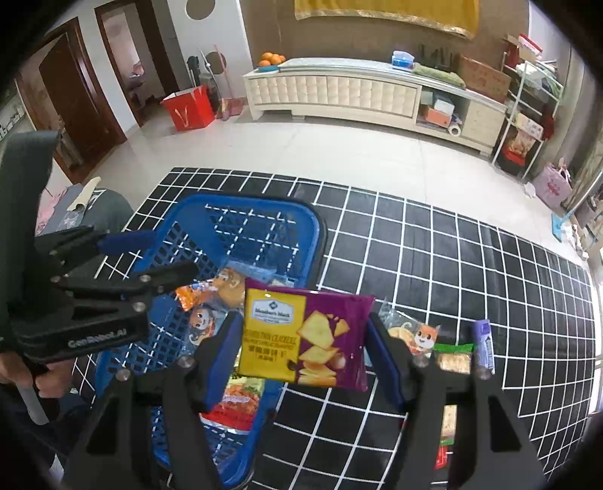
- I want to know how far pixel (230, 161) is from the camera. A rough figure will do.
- The picture puts pixel (230, 161) at a depth of 123 cm.
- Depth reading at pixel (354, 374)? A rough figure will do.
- The depth of pixel (354, 374) is 10 cm.
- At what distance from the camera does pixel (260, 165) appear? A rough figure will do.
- In camera coordinates, pixel (260, 165) has a depth of 117 cm.
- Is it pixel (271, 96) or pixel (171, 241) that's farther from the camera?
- From the camera's viewpoint, the farther of pixel (271, 96) and pixel (171, 241) is pixel (271, 96).
